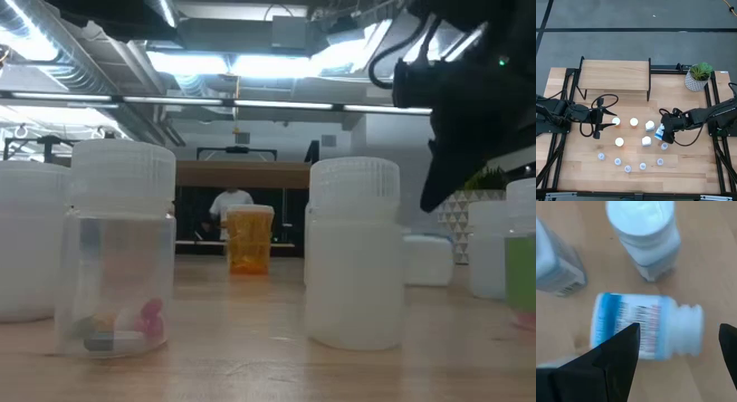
What's the straight-line gap from fingertip to the blue label at (646, 332)? Use centimetres.
around 2.7 centimetres

